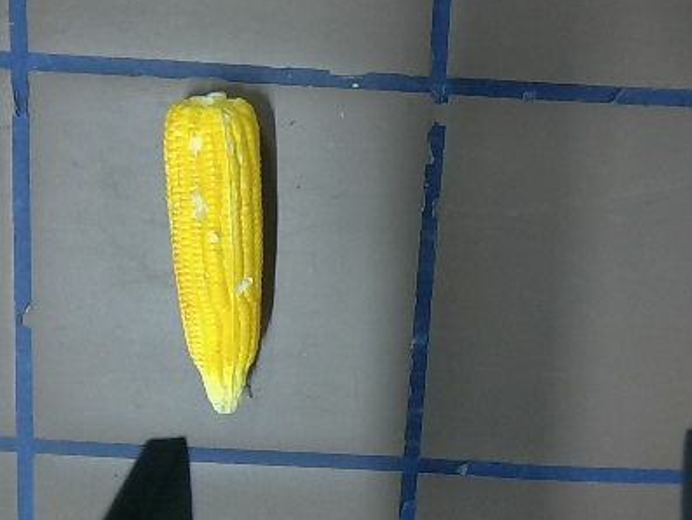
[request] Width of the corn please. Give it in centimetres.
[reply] 4.8 cm
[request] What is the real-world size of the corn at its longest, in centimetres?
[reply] 18.2 cm
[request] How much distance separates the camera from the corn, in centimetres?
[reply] 42.0 cm
